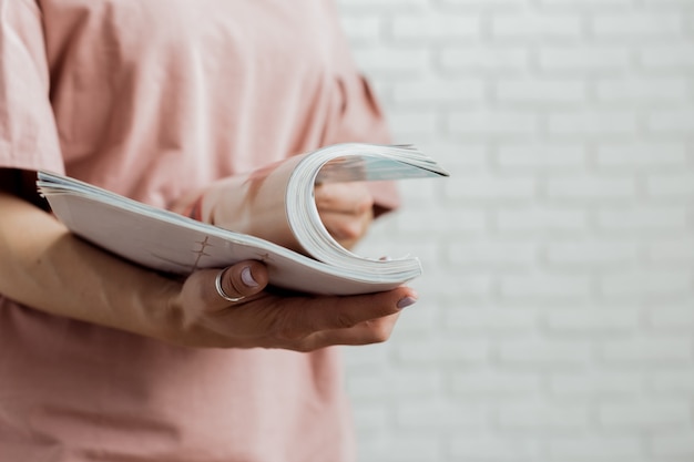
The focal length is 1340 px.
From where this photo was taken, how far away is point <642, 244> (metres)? 2.726 m
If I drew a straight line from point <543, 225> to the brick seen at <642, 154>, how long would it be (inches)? 9.7 in
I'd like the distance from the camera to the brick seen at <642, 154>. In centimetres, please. 271.3 cm
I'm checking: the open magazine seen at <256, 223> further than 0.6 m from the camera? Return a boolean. true
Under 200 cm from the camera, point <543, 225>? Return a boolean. false
